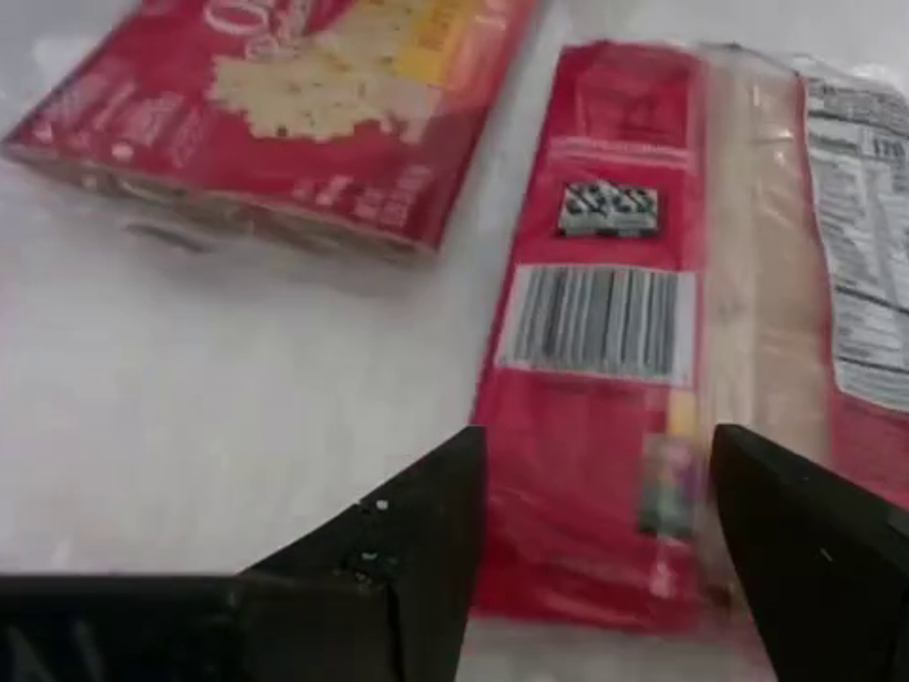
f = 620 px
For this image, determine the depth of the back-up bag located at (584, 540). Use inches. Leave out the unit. 3.9
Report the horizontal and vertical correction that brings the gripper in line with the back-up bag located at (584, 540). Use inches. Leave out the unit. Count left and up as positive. (0.1, -0.3)
